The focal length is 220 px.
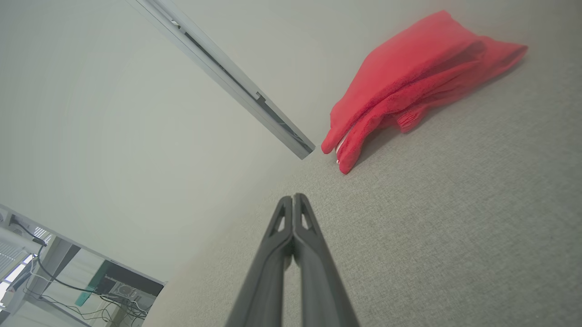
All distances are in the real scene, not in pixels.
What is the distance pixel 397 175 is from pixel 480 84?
134mm

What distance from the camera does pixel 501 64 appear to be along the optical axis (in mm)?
218

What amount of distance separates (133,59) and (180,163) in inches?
12.90

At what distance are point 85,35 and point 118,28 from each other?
0.097m

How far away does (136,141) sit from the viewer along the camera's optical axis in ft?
2.399

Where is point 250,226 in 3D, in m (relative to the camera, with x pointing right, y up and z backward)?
(-0.079, -0.088, -0.439)

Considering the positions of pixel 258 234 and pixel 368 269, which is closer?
pixel 368 269

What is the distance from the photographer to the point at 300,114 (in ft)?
2.282

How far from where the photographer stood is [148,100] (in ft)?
2.193

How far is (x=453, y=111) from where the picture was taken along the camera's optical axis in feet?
0.791

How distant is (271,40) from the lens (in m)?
0.598

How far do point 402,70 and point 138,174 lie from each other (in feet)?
2.831

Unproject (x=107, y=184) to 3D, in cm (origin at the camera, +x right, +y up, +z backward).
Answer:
(-67.0, -0.9, -80.8)

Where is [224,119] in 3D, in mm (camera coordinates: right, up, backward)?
(-208, 197, -703)

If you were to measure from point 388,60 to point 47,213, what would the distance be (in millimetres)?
1284

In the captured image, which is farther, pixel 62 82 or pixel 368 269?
pixel 62 82

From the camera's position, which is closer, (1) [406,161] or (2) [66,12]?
(1) [406,161]

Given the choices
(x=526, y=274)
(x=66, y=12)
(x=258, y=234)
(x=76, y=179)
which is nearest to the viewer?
(x=526, y=274)

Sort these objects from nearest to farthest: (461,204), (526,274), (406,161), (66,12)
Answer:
(526,274), (461,204), (406,161), (66,12)

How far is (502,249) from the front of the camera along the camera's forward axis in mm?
142

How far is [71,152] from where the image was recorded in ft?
2.432

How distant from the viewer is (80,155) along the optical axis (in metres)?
0.747

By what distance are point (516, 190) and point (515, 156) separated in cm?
3.2
